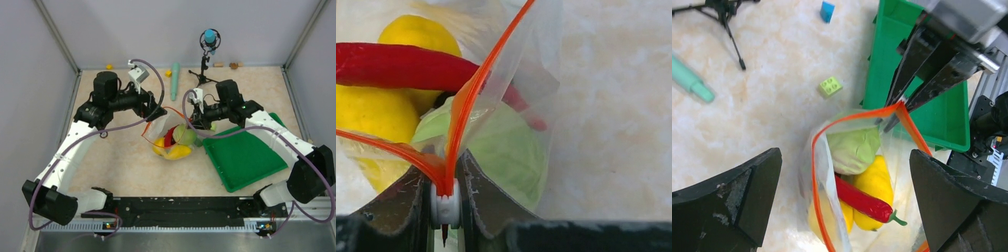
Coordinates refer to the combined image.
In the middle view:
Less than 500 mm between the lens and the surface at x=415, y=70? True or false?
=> True
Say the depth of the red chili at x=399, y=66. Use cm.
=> About 20.9 cm from the camera.
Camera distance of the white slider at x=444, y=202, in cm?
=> The camera is 10.3 cm from the white slider at x=444, y=202.
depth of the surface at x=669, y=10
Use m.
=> About 0.393 m.
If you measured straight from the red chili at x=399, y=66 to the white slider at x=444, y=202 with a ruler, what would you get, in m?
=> approx 0.134 m
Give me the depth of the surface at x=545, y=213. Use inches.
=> Somewhere near 13.3 in.
